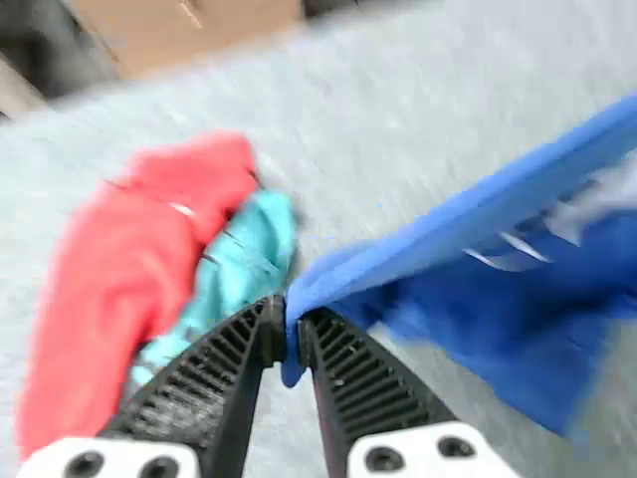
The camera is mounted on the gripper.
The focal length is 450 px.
(1) If I'm looking through this camera, how far away is point (272, 463) in cm?
Solution: 32.9 cm
(2) Depth of the teal shirt located at (250, 250) from the viewer in cm?
Solution: 35.3 cm
(3) In terms of distance from the camera, does point (244, 71) exceed point (450, 460)? Write 1 for yes and 0 for no.
Solution: 1
(4) Range to point (128, 349) in cm?
Solution: 33.5 cm
(5) Which is more close to camera, point (276, 140) or point (163, 16)?
Solution: point (276, 140)
